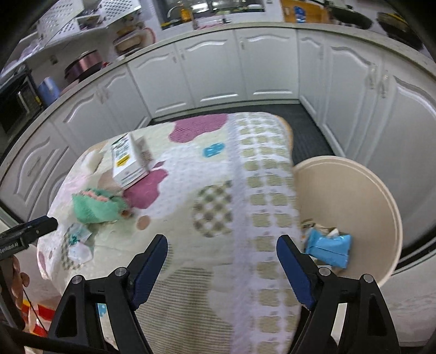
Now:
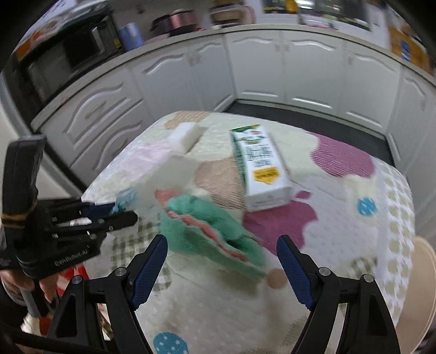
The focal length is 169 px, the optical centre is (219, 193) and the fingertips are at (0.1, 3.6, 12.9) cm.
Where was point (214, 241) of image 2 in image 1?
[92, 197]
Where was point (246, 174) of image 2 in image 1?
[114, 166]
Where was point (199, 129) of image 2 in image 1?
[100, 154]
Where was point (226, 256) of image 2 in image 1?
[98, 203]
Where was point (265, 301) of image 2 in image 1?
[137, 241]
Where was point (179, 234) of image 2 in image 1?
[80, 204]
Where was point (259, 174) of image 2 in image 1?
[119, 163]
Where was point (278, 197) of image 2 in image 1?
[133, 171]
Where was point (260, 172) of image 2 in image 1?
[120, 161]
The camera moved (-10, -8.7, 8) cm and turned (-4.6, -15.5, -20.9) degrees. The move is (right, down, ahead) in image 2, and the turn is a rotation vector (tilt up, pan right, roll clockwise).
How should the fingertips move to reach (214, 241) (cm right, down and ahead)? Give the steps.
In image 1: (92, 197)
Lens distortion: too large to triangulate
Estimated depth ≈ 12.5 cm
Right of the camera ≈ -0.4 cm
Down from the camera ≈ 3.7 cm
From the fingertips = (right, down, depth) − fingertips = (-0.4, 3.7, 12.5) − (0.1, 3.6, 12.9) = (-0.5, 0.1, -0.4) cm
Between the fingers? yes
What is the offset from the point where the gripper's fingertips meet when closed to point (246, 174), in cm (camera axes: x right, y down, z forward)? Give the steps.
In image 1: (114, 166)
Lens distortion: too large to triangulate
Estimated depth ≈ 17.1 cm
Right of the camera = (x − centre x) × depth ÷ focal length = (246 − 219) × 17.1 ÷ 169 = 2.7 cm
Down from the camera = (y − centre y) × depth ÷ focal length = (174 − 193) × 17.1 ÷ 169 = -1.9 cm
From the fingertips = (right, down, depth) − fingertips = (2.7, -1.9, 17.1) − (0.1, 3.6, 12.9) = (2.6, -5.5, 4.2) cm
Between the fingers? no
